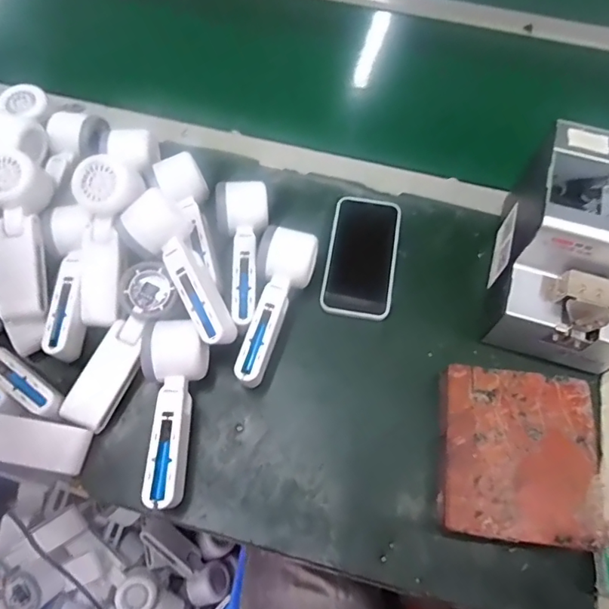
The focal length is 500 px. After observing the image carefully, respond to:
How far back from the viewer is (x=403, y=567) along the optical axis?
1.395 ft

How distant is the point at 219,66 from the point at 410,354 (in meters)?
0.659

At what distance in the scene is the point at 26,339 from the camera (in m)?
0.497

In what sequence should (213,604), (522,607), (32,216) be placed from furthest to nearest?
(213,604) > (32,216) > (522,607)

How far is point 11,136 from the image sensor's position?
1.702 ft

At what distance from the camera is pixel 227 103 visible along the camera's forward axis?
93.0cm

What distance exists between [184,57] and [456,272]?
64.8 cm

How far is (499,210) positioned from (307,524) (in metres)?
0.396

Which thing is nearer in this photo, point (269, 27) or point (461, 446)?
point (461, 446)

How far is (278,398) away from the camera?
0.489 metres

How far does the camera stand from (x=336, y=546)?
432 millimetres

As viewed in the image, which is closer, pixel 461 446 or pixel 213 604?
pixel 461 446

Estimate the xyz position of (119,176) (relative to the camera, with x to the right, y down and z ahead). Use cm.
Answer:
(-17.6, -12.2, 47.5)

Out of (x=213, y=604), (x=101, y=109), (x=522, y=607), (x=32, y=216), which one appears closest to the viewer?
(x=522, y=607)

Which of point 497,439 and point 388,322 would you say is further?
point 388,322

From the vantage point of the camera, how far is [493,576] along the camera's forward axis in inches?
16.93

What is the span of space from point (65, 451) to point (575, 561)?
0.453m

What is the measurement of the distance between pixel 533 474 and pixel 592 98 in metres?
0.654

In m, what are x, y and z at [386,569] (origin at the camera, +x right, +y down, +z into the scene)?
(0.070, 0.225, 0.425)

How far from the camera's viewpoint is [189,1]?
0.809 metres

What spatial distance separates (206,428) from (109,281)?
173mm

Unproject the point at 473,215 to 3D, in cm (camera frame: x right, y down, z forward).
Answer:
(19.3, -10.2, 55.8)

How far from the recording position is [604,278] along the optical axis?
0.427 metres
